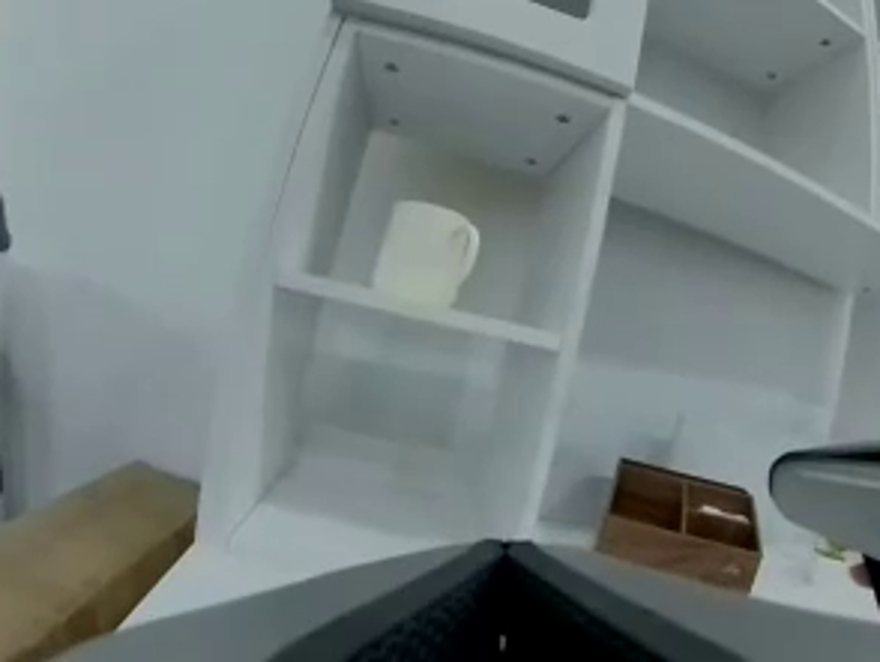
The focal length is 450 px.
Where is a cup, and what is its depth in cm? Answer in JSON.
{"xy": [423, 253], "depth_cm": 40.9}
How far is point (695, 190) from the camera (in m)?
0.564
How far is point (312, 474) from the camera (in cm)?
53.2
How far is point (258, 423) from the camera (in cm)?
38.8
